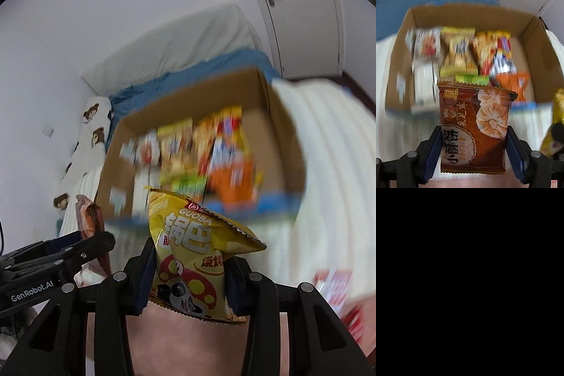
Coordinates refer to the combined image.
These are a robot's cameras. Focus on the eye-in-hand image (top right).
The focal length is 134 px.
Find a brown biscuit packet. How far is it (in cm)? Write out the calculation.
Pixel: (474, 126)
Opposite edges: (441, 127), (506, 131)
Size in pixels = √((506 − 441)² + (131 − 127)²) = 65 px
Actual size ≈ 5.1 cm
Depth = focal length × actual size / size in pixels = 134 × 5.1 / 65 = 10.5 cm
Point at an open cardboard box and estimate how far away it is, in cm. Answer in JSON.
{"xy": [472, 13], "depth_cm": 32.0}
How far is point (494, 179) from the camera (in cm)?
28.9
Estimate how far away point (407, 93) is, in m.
0.286
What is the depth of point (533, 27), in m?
0.343
